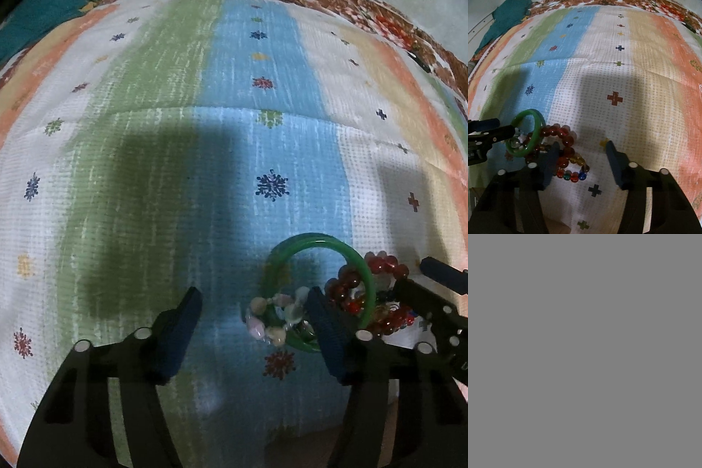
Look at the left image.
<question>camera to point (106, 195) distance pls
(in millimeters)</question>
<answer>125 millimeters</answer>
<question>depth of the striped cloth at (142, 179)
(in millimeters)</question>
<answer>132 millimeters</answer>
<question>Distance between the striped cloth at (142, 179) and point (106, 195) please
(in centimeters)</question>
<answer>2.6 centimeters</answer>
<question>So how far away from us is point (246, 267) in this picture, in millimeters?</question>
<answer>129 millimeters</answer>
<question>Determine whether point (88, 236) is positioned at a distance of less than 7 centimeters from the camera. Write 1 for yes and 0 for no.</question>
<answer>0</answer>
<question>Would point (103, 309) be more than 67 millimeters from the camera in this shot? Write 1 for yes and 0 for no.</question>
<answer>1</answer>
